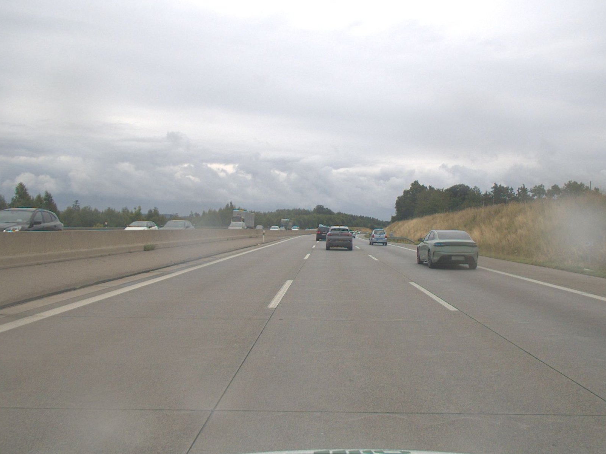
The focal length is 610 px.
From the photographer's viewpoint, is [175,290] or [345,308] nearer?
[345,308]

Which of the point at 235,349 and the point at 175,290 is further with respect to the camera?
the point at 175,290

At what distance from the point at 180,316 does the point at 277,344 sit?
2.99 metres

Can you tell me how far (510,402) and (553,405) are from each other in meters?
0.37

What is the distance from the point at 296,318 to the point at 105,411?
17.4ft

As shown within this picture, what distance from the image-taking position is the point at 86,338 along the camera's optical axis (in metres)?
8.33

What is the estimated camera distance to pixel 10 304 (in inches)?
463

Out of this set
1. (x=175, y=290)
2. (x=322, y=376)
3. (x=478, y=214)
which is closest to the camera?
(x=322, y=376)

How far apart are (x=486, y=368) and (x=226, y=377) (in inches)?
112

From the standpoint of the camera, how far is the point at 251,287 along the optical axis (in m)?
15.4

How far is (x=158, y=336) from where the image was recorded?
8538mm

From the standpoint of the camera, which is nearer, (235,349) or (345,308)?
(235,349)

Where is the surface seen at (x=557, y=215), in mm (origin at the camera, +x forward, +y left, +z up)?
(41977, -17774, 784)

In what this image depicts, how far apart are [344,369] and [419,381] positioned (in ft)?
2.80

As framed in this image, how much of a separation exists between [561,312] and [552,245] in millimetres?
26827

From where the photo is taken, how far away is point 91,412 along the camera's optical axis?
16.6 feet

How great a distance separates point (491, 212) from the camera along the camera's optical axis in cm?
6187

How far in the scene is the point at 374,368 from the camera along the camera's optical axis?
668 centimetres

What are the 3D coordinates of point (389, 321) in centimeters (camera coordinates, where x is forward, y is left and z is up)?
(1001, -143, -147)

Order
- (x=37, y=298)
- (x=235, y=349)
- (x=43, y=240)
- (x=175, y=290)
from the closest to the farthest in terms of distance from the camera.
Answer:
(x=235, y=349) < (x=37, y=298) < (x=175, y=290) < (x=43, y=240)

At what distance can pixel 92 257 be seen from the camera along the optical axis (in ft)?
70.3

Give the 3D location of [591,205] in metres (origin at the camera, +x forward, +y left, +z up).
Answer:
(37.94, -18.26, 1.28)

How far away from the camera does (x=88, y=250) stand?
69.8 ft
